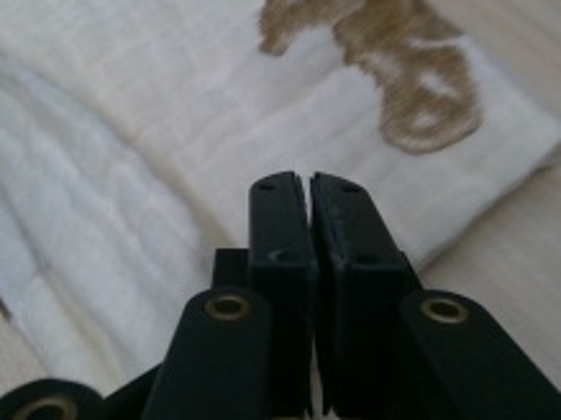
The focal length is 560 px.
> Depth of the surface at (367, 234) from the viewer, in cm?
Approx. 8.2 cm
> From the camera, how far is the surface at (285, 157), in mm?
Approx. 129 mm
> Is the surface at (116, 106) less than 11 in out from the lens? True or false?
True
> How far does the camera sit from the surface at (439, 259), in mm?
Approx. 117 mm
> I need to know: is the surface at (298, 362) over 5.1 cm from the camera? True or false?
True
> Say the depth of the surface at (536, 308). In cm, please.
Approx. 12.7 cm
